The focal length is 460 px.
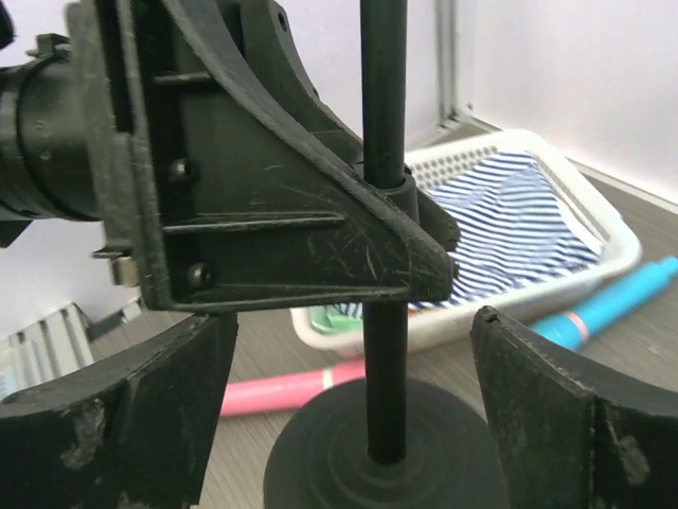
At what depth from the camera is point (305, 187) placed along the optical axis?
12.7cm

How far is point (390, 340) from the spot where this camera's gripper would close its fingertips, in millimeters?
21

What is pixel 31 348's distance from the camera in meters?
0.621

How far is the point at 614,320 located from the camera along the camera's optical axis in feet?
1.593

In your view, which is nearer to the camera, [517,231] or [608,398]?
[608,398]

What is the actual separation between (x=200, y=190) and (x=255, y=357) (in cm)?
44.2

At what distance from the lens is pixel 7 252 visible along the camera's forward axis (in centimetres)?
58.6

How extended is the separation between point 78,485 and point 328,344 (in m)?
0.349

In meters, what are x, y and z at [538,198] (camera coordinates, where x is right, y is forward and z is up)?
(0.239, 0.535, 0.066)

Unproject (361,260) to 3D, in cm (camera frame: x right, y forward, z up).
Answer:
(0.7, 12.9, -0.2)

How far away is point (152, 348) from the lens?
106 millimetres

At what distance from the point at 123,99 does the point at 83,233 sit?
575 mm

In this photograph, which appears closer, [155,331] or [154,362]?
[154,362]

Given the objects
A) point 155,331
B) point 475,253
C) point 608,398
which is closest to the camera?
point 608,398

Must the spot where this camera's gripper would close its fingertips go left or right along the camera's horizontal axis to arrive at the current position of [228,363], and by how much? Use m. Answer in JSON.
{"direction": "left", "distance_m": 0.039}

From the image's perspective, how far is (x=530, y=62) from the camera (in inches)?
27.24

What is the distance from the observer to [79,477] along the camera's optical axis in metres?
0.070

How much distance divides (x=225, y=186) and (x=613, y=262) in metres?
0.407

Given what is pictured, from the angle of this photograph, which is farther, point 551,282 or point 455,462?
point 551,282

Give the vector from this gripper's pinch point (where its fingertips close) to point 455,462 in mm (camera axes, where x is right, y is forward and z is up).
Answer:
(51, 63, -79)

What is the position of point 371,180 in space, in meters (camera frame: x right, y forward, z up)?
(0.010, 0.141, 0.023)

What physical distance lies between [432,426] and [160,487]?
0.168 m

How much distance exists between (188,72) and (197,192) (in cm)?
3.2

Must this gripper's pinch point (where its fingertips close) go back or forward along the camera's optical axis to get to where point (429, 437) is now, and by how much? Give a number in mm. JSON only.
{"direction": "forward", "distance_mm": 77}

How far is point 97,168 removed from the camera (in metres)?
0.131

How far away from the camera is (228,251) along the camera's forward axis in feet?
0.439

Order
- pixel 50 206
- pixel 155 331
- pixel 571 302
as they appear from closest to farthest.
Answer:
1. pixel 50 206
2. pixel 571 302
3. pixel 155 331
